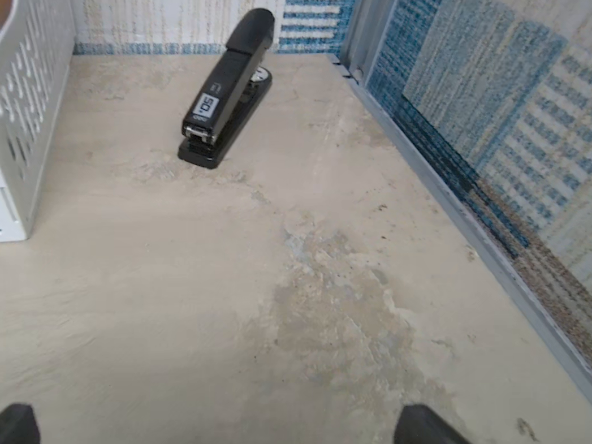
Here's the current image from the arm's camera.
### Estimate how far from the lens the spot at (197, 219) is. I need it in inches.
The camera is 9.9in from the spot at (197, 219).

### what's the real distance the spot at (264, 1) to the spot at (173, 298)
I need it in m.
I'd say 0.345m.

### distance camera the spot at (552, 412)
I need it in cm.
Roughly 22.6cm.

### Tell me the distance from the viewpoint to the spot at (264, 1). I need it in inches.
That's 16.6in.

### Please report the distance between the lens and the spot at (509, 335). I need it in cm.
I'd say 25.1cm.

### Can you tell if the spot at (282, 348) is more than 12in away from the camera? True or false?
false

